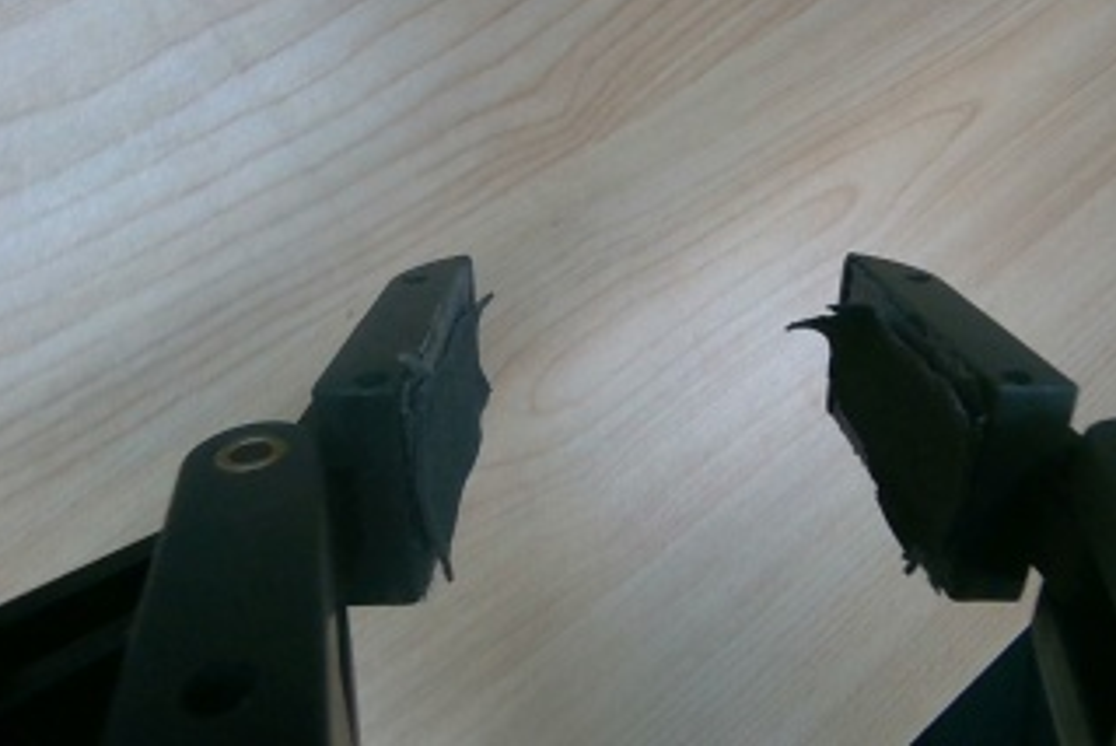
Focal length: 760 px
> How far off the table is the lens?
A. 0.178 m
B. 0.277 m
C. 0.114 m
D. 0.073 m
A
